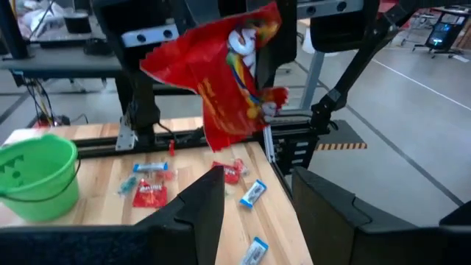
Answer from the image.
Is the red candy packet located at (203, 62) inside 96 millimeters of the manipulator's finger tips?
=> Yes.
